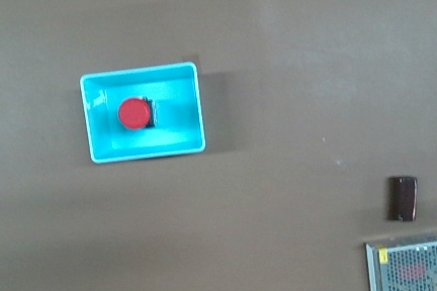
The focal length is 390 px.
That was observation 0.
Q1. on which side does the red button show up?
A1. Left.

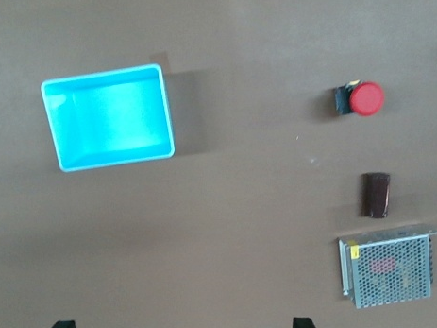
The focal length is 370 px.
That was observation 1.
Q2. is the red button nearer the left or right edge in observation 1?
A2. Right.

